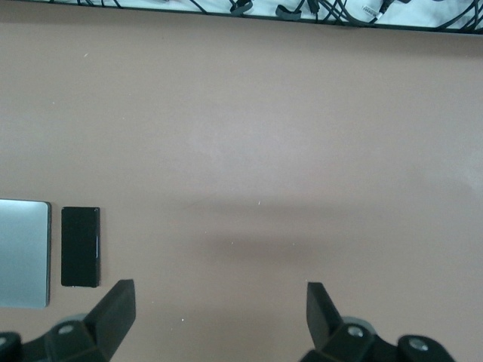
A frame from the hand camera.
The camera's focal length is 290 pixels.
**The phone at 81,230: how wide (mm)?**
It's about 74 millimetres across.

